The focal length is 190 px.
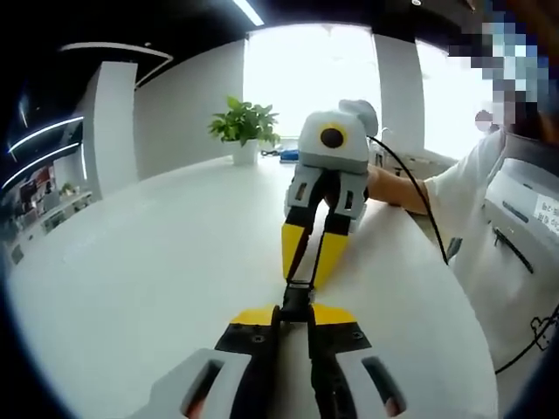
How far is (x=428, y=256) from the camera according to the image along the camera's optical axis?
0.607 ft

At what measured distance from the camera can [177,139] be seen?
2.299 m

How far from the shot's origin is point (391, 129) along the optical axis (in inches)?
73.74

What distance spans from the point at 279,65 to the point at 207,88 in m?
1.134

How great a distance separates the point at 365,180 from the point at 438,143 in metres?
2.769

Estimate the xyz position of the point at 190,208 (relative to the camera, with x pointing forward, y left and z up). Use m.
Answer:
(0.356, 0.206, 0.024)

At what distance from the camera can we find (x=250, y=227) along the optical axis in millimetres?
273

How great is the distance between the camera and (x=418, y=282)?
14.9 centimetres

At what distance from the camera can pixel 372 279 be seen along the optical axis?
16.3 centimetres

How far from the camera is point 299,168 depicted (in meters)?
0.218

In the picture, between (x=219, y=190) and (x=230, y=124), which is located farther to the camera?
(x=230, y=124)

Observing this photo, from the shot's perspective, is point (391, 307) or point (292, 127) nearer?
point (391, 307)

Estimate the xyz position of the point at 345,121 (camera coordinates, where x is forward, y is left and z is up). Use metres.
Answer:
(0.160, -0.058, 0.097)

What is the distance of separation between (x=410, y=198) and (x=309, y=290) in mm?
302

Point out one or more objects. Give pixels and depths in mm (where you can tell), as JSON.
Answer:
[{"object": "small black plastic buckle", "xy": [298, 297], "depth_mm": 134}, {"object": "potted plant", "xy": [244, 127], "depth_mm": 822}, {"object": "white table", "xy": [149, 261], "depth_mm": 187}, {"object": "black cable", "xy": [417, 187]}]

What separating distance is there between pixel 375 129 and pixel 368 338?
0.677 feet

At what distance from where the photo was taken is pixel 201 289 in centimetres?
15.6

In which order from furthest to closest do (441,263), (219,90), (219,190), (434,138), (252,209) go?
(219,90), (434,138), (219,190), (252,209), (441,263)
